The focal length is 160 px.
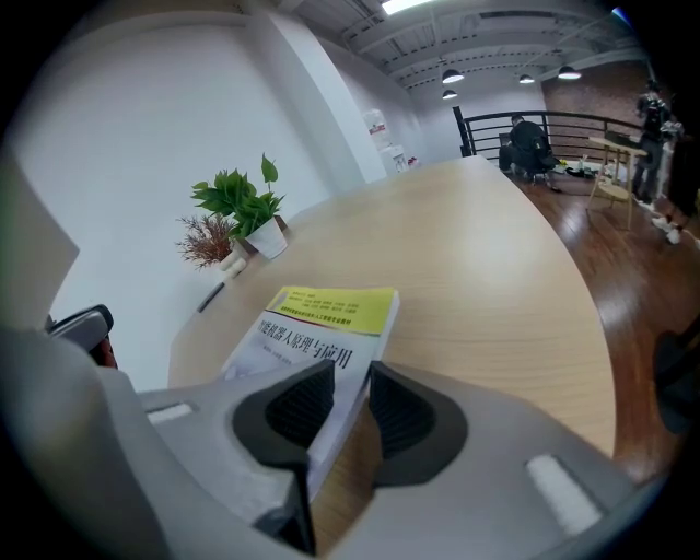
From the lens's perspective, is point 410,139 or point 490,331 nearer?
point 490,331

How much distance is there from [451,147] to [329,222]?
5195mm

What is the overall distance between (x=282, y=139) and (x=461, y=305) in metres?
1.358

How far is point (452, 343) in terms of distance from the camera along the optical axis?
0.102 m

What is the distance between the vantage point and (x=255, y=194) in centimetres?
41.0

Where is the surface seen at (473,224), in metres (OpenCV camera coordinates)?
(0.156, -0.072, 0.181)

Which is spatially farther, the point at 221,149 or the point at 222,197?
the point at 221,149

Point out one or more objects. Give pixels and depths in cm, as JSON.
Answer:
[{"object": "book", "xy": [318, 323], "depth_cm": 15.9}]

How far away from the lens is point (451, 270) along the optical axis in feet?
0.489

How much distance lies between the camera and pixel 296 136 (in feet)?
3.119

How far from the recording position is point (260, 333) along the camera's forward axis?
186 millimetres

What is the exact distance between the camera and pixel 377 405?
0.283 feet

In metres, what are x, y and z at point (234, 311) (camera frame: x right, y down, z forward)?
(-0.271, 0.072, 0.326)

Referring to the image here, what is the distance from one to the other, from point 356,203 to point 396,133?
3900 mm

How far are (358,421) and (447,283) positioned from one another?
13.4 centimetres

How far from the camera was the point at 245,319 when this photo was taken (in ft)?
0.883

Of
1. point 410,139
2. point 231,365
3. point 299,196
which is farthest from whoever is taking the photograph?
point 410,139

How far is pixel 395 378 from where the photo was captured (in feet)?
0.250
